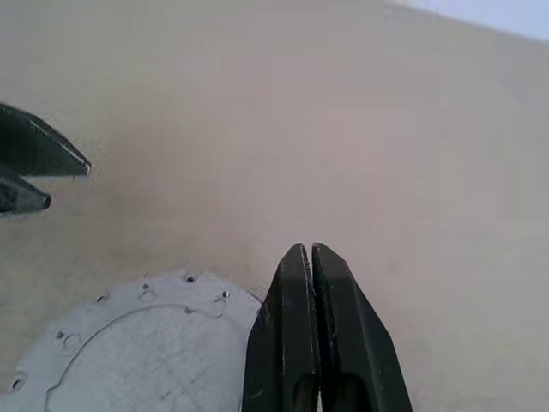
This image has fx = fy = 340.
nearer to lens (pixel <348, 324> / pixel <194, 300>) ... pixel <348, 324>
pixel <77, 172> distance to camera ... 14.4 cm
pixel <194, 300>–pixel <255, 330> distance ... 6.0 cm
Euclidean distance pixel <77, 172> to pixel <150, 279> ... 5.6 cm
